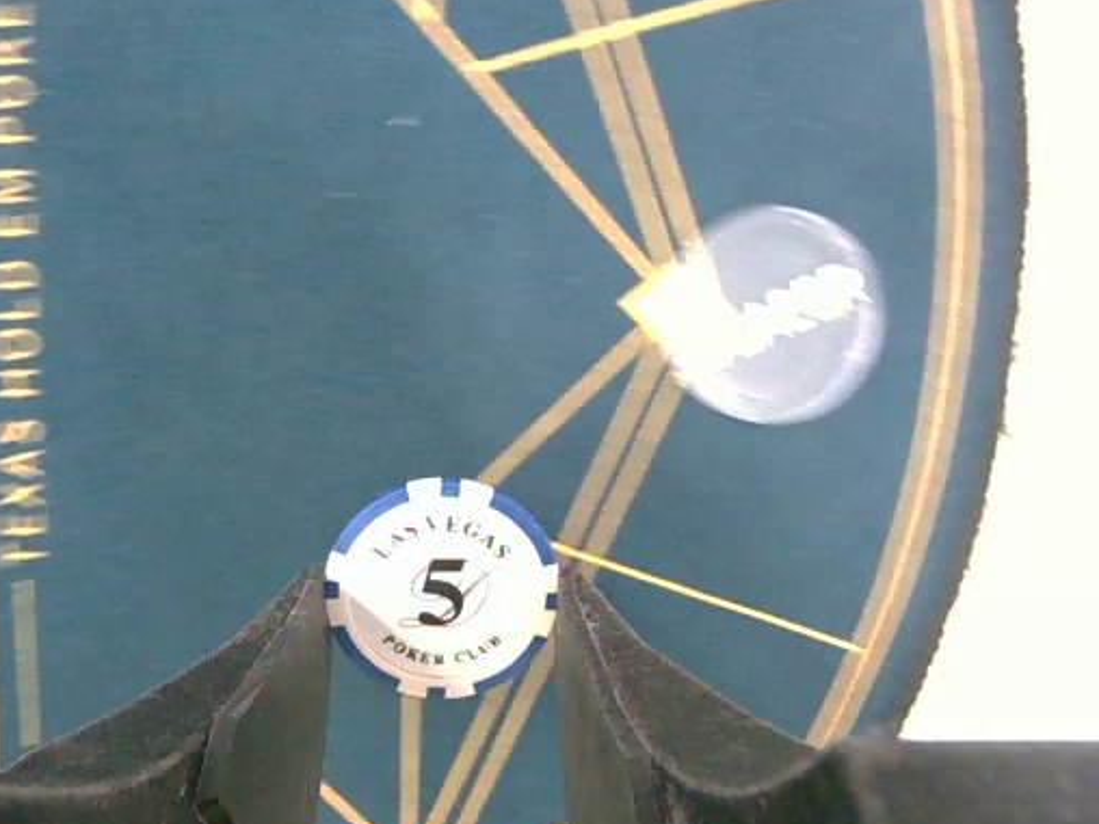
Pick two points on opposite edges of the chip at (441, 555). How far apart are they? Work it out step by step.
True span ≈ 3.8 cm
Endpoints: (441, 479), (441, 695)
Span in the image = 695 - 479 = 216 px
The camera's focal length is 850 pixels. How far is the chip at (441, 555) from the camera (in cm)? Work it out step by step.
Distance = focal length · true span / span in the image = 850 · 3.8 / 216 = 15.0 cm
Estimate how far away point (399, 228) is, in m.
0.195
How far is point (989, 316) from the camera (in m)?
0.209
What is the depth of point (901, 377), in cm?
20.9
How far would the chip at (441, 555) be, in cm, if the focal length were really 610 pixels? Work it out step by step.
Distance = focal length · true span / span in the image = 610 · 3.8 / 216 = 10.7 cm
